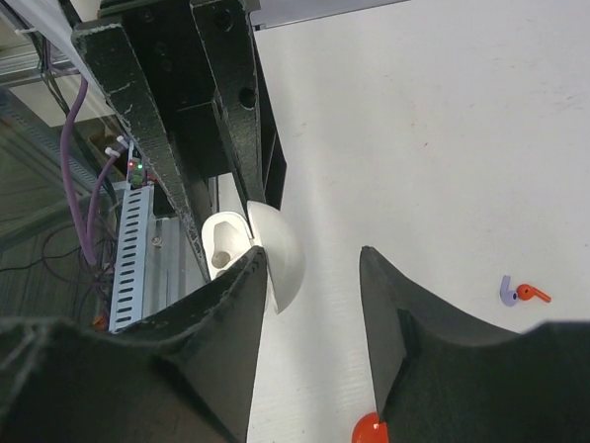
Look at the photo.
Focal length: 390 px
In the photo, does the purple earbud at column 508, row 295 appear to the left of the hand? nope
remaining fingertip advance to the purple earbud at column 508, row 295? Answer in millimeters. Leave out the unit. 96
